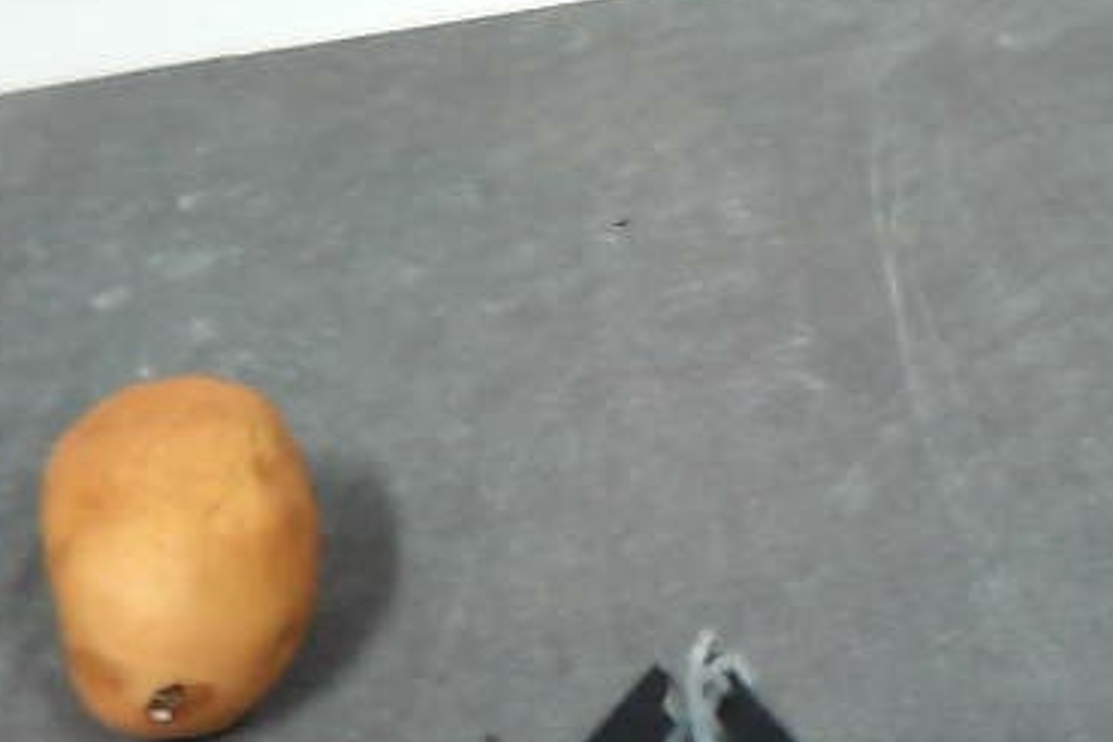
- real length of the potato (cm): 8.4
